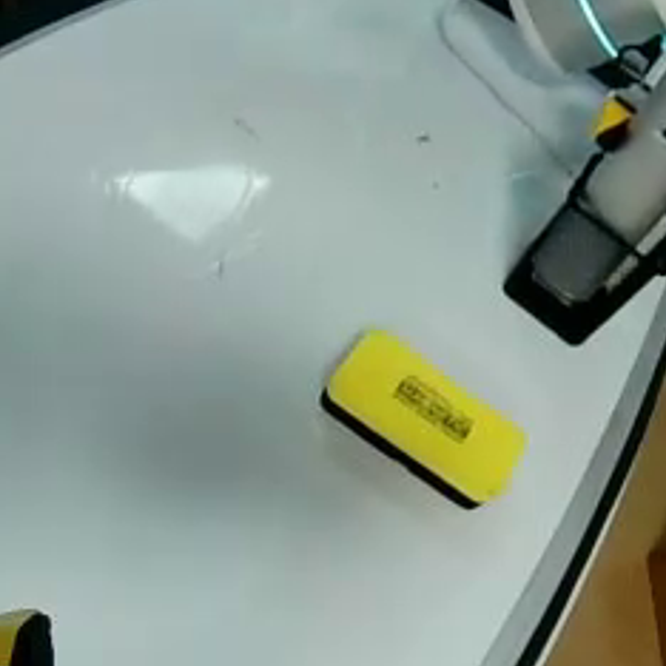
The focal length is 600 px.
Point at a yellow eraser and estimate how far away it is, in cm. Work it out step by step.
Pixel: (462, 445)
Opposite edges: (344, 362), (508, 481)
Span in the image = sqrt((508 - 344)**2 + (481 - 362)**2) = 203 px
Actual span ~ 10.9 cm
Distance from the camera = focal length * actual span / span in the image = 600 * 10.9 / 203 = 32.2 cm
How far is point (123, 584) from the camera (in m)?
0.251
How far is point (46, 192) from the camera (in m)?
0.338
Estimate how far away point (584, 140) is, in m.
0.561
